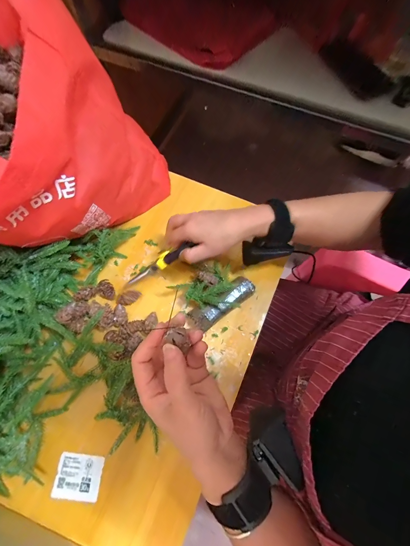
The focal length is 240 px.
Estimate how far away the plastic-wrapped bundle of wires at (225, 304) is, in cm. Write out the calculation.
Edges: (192, 327), (251, 281)
Physical span ≈ 11.8 cm
Span in the image = √((251 − 192)² + (327 − 281)²) = 75 px
Distance = focal length × physical span ÷ span in the image = 240 × 11.8 ÷ 75 = 37.8 cm
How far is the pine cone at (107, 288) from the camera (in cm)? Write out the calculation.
Edges: (106, 279), (106, 299)
Physical span ≈ 3.2 cm
Span in the image = 299 − 279 = 20 px
Distance = focal length × physical span ÷ span in the image = 240 × 3.2 ÷ 20 = 38.4 cm
